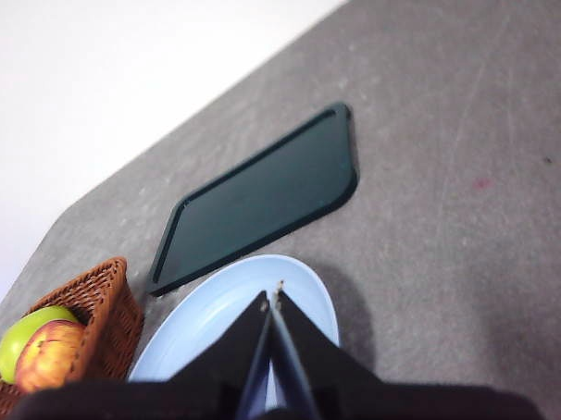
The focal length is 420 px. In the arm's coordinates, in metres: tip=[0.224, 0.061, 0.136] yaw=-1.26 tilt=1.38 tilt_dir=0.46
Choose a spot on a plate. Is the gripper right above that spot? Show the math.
Plate: at (211, 322)
Going straight down, the gripper lands: below the picture
Gap right in the picture: about -0.138 m
Gap up in the picture: about 0.143 m
Picture right, in the arm's axes = (cos(yaw), sin(yaw)) = (cos(-1.26), sin(-1.26)) = (0.306, -0.952)
Picture up, in the arm's axes = (-sin(yaw), cos(yaw)) = (0.952, 0.306)
Move = gap right * picture right + gap up * picture up = -0.138 * (0.306, -0.952) + 0.143 * (0.952, 0.306) = (0.094, 0.175) m
Goal = tip + move = (0.224, 0.061) + (0.094, 0.175) = (0.318, 0.236) m
Distance to move = sqrt(0.094^2 + 0.175^2) = 0.199 m
Lined up (within 0.02 m)? 0.199 >= 0.02, so no
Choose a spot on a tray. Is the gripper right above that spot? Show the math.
Tray: at (260, 198)
Going straight down, the gripper lands: below the picture
Gap right in the picture: about -0.089 m
Gap up in the picture: about 0.276 m
Picture right, in the arm's axes = (cos(yaw), sin(yaw)) = (cos(-1.26), sin(-1.26)) = (0.306, -0.952)
Picture up, in the arm's axes = (-sin(yaw), cos(yaw)) = (0.952, 0.306)
Move = gap right * picture right + gap up * picture up = -0.089 * (0.306, -0.952) + 0.276 * (0.952, 0.306) = (0.236, 0.169) m
Goal = tip + move = (0.224, 0.061) + (0.236, 0.169) = (0.460, 0.230) m
Distance to move = sqrt(0.236^2 + 0.169^2) = 0.290 m
Lined up (within 0.02 m)? 0.290 >= 0.02, so no
